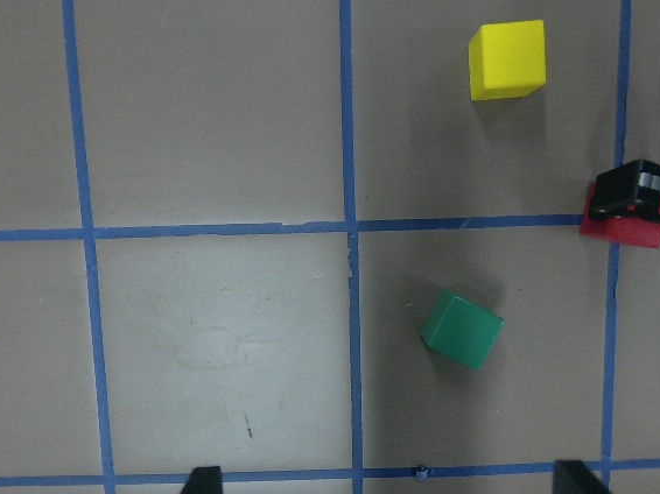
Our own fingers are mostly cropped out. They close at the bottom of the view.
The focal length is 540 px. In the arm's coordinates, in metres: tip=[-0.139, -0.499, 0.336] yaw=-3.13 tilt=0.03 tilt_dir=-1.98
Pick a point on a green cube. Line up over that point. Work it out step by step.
Green cube: at (461, 331)
Where the gripper would land: (353, 311)
Error right in the image ≈ 0.088 m
Error up in the image ≈ -0.012 m
Image right, in the arm's axes = (cos(yaw), sin(yaw)) = (cos(-3.13), sin(-3.13)) = (-1.000, -0.012)
Image up, in the arm's axes = (-sin(yaw), cos(yaw)) = (0.012, -1.000)
Move = error right × image right + error up × image up = 0.088 × (-1.000, -0.012) + (-0.012) × (0.012, -1.000) = (-0.088, 0.011) m
New position = tip + move = (-0.139, -0.499) + (-0.088, 0.011) = (-0.227, -0.488) m
Distance to move = √((-0.088)² + 0.011²) = 0.089 m
Lined up already (within 0.02 m)? 0.089 ≥ 0.02, so no
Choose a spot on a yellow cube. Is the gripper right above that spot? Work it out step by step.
Yellow cube: at (505, 51)
Where the gripper would land: (353, 311)
Error right in the image ≈ 0.122 m
Error up in the image ≈ 0.212 m
Image right, in the arm's axes = (cos(yaw), sin(yaw)) = (cos(-3.13), sin(-3.13)) = (-1.000, -0.012)
Image up, in the arm's axes = (-sin(yaw), cos(yaw)) = (0.012, -1.000)
Move = error right × image right + error up × image up = 0.122 × (-1.000, -0.012) + 0.212 × (0.012, -1.000) = (-0.119, -0.213) m
New position = tip + move = (-0.139, -0.499) + (-0.119, -0.213) = (-0.258, -0.712) m
Distance to move = √((-0.119)² + (-0.213)²) = 0.244 m
Lined up (within 0.02 m)? 0.244 ≥ 0.02, so no
